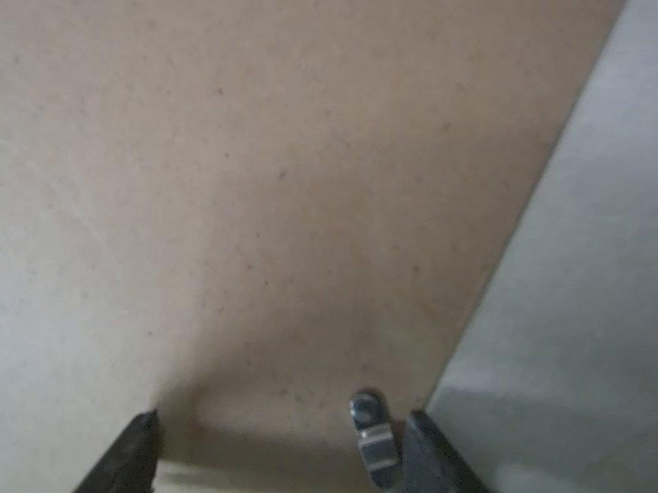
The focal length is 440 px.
In this image, the depth of pixel (x=357, y=231) is roughly 3.7 inches.
The camera is separated from pixel (x=218, y=71) by 3.4 inches.
The range from the camera to pixel (x=371, y=385) is 4.0 inches.
